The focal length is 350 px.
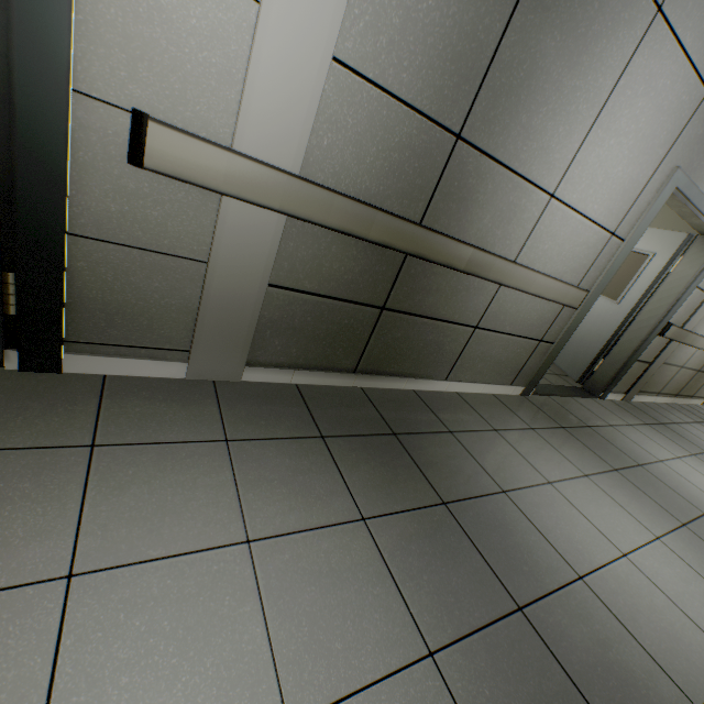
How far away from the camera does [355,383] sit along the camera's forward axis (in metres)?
2.47

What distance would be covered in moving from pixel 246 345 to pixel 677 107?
324cm

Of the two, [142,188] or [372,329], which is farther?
[372,329]

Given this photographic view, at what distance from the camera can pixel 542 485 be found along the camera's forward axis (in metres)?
2.27

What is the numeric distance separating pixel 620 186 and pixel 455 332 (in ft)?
5.20

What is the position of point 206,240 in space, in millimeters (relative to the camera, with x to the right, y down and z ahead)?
(-658, -504, 1590)

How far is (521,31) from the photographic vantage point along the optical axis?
1.69 meters

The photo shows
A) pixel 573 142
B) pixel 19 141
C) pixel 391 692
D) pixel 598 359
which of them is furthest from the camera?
pixel 598 359

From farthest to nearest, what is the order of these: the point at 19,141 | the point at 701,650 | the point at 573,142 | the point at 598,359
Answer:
the point at 598,359 > the point at 573,142 > the point at 701,650 > the point at 19,141

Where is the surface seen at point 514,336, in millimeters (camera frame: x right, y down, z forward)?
(1387, -136, 3010)

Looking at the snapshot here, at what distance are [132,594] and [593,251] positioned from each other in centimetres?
350

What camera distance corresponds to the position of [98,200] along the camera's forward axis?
4.44 feet

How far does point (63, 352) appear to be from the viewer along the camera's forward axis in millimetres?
1566

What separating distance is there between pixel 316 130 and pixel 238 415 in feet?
4.54

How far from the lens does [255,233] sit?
5.38ft

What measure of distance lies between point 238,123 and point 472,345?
2.20 meters

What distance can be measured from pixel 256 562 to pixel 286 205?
1.44 metres

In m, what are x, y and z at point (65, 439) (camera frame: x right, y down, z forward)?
(-1.09, 0.33, 1.33)

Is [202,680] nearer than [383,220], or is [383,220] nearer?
[202,680]

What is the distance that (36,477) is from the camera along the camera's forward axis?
1176 mm

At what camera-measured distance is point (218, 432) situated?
64.7 inches

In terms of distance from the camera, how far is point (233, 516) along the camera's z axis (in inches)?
51.7

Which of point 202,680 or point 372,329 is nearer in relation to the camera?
point 202,680
